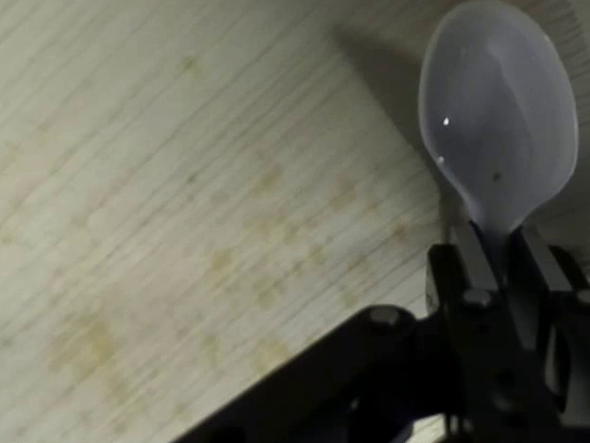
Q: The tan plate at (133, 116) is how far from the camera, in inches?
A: I'd say 6.9 inches.
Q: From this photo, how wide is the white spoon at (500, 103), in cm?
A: It's about 4.0 centimetres across.
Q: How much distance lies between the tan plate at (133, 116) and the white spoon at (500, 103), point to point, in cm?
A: The distance is about 9.8 centimetres.
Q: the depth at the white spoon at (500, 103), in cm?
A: The camera is 16.4 centimetres from the white spoon at (500, 103).
